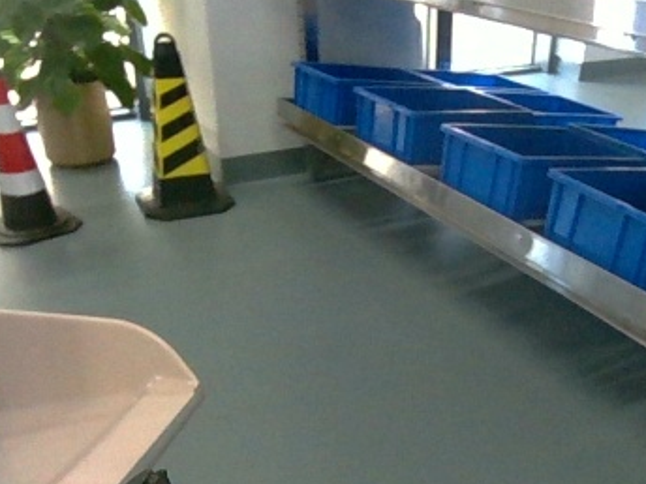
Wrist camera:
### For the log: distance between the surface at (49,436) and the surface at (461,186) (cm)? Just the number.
187

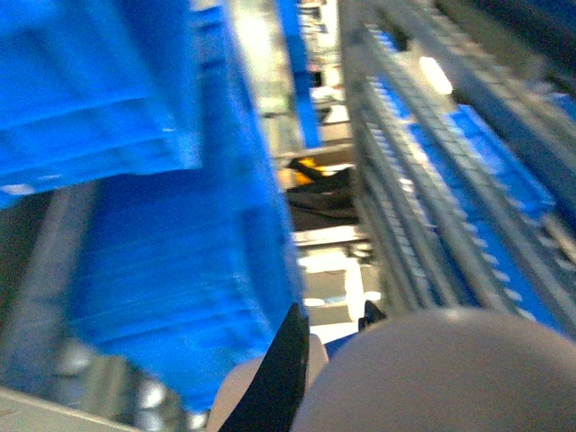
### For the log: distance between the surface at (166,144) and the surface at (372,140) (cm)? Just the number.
80

